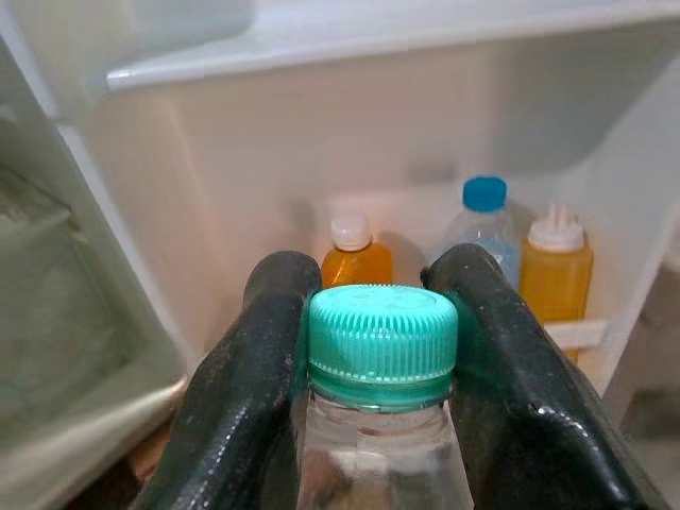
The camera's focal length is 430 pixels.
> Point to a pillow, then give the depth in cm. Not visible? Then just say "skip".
skip
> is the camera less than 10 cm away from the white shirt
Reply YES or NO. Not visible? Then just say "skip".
skip
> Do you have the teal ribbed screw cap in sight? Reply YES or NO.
YES
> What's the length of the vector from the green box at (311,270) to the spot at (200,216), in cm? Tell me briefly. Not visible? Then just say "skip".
skip
